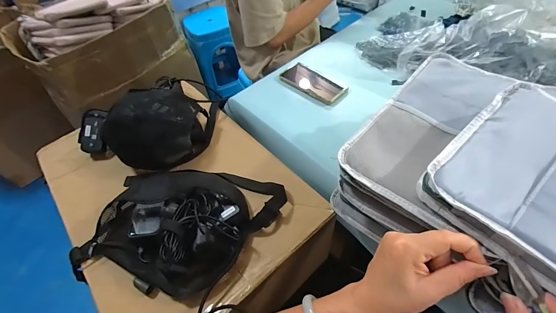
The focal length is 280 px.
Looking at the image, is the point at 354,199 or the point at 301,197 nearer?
the point at 354,199

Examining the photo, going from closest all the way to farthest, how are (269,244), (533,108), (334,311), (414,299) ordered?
(414,299), (334,311), (533,108), (269,244)

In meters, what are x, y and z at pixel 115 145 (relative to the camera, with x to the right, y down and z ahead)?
(-0.380, -0.027, 0.662)

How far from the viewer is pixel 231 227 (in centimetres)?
49.2

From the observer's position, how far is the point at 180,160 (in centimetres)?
62.9

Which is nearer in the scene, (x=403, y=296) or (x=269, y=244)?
(x=403, y=296)

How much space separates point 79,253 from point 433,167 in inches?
22.00

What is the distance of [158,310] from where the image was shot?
43.3 cm

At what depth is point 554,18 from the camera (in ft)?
2.515

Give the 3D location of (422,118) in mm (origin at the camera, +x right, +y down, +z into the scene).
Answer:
(206, -54, 404)

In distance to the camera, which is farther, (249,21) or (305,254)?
(249,21)

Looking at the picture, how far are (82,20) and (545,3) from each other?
1462mm

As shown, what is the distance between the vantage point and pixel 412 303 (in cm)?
26.9

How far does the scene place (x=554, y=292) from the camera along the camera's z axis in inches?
9.63

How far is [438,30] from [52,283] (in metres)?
1.709

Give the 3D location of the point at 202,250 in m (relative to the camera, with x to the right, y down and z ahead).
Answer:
(-0.126, 0.156, 0.469)

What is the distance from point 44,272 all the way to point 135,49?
105.8 centimetres

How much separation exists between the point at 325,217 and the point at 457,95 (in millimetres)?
285

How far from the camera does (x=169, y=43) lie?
1.278 metres

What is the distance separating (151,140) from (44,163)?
0.916 ft

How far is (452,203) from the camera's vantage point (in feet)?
0.910

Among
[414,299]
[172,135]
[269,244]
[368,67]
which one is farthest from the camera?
[368,67]

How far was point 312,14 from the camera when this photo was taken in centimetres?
84.7
